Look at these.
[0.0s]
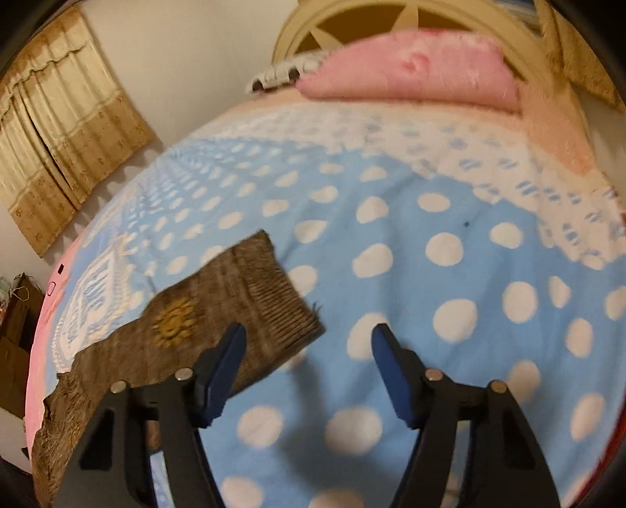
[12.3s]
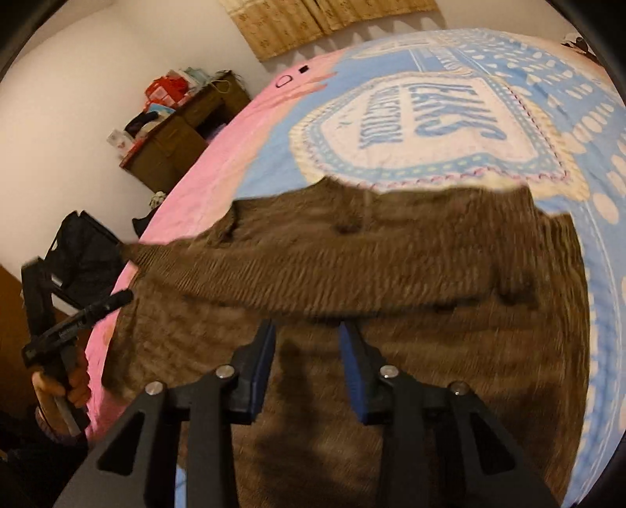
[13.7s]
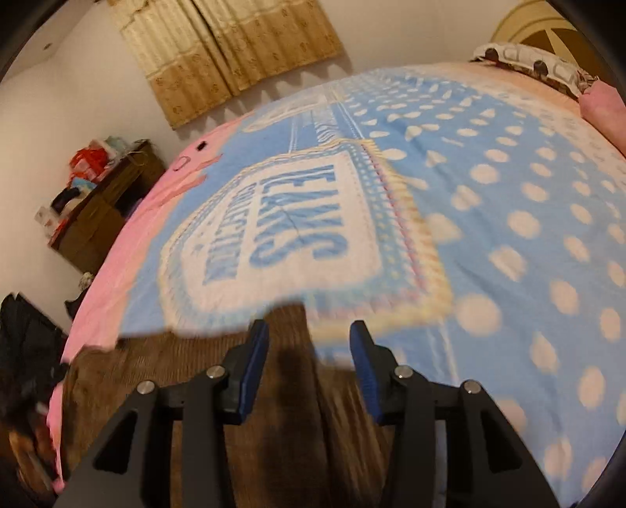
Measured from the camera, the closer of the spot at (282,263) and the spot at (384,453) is the spot at (384,453).
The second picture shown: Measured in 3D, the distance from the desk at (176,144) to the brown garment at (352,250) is 66.1 inches.
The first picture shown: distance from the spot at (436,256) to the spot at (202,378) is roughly 6.7 inches
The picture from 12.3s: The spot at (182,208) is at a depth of 14.4 inches.
